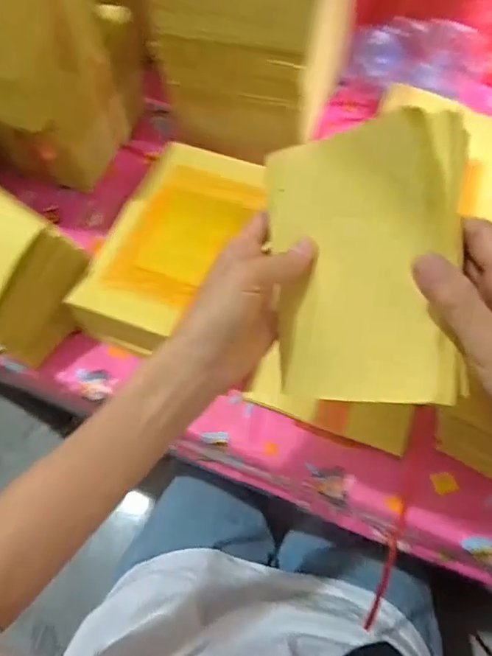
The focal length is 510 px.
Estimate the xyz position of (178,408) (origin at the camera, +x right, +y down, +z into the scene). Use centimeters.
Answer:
(-4.2, 5.0, 31.4)

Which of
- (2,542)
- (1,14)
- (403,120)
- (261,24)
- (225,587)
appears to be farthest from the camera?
(225,587)

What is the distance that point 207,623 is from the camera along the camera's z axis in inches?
19.46

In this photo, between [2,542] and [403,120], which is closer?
[403,120]

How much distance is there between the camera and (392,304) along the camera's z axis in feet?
0.953

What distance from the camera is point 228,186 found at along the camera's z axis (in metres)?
0.502

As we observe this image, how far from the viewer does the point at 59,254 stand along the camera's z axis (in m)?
0.473

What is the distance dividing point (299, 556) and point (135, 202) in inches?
18.18

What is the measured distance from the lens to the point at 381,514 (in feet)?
1.468

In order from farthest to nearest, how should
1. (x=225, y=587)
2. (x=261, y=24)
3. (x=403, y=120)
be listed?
(x=225, y=587)
(x=261, y=24)
(x=403, y=120)

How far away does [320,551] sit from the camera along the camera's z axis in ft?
2.046

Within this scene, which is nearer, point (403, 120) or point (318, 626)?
point (403, 120)

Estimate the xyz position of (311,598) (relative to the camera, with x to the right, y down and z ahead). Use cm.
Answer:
(6.9, 28.7, 53.8)

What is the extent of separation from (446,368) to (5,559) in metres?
0.278

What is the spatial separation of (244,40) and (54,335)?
34.3cm

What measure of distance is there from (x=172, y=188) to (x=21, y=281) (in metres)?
0.169

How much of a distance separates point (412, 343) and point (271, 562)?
457 millimetres

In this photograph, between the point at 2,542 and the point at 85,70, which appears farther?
the point at 85,70

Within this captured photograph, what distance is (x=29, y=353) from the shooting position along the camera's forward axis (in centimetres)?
49.7

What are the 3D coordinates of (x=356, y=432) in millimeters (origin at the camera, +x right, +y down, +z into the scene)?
(103, 97, 472)

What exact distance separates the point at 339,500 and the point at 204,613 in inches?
7.42

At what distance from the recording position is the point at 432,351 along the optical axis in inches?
10.97

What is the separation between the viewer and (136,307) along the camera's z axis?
0.481 metres
